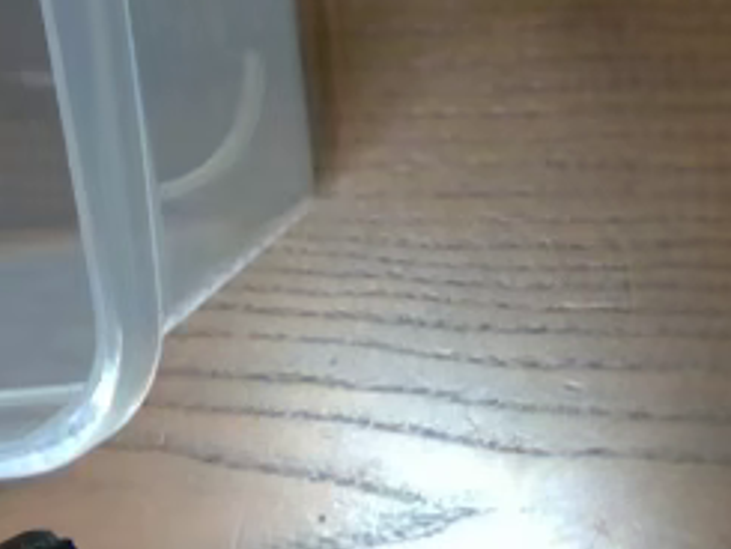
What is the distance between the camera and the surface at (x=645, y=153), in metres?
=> 0.187 m, roughly.
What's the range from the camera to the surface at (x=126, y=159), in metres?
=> Roughly 0.119 m from the viewpoint.
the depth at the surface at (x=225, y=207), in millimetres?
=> 212 mm.
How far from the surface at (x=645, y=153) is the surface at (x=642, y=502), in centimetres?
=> Somewhere around 7.7 cm.
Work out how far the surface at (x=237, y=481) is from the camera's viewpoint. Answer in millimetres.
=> Roughly 230 mm.
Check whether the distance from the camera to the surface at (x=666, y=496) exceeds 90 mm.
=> Yes.
